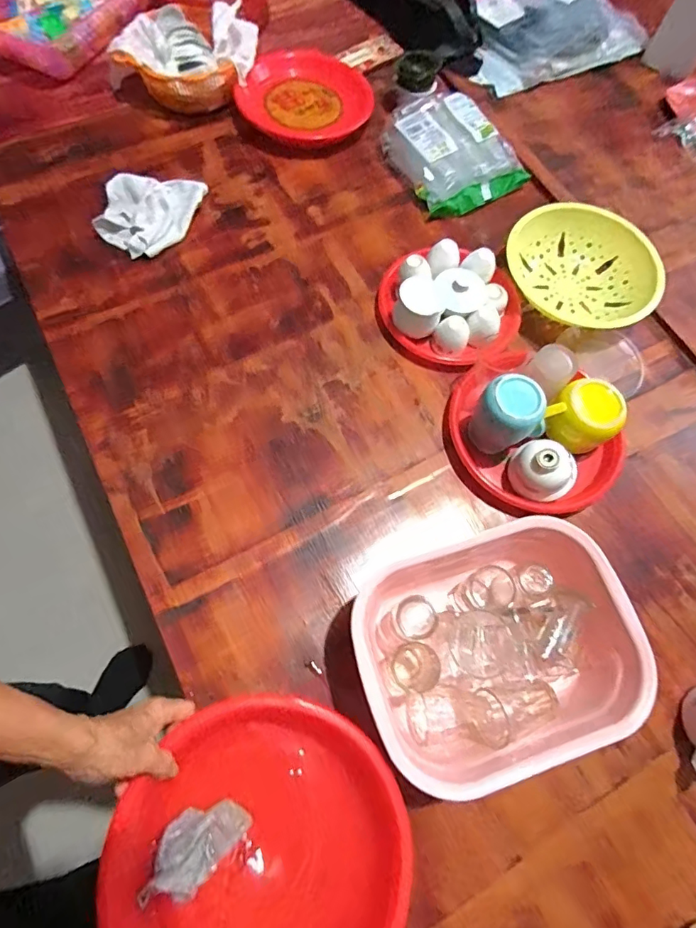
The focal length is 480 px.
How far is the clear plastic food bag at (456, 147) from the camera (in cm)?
88.5
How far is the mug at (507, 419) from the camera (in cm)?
66.7
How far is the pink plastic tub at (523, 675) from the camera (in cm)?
55.6
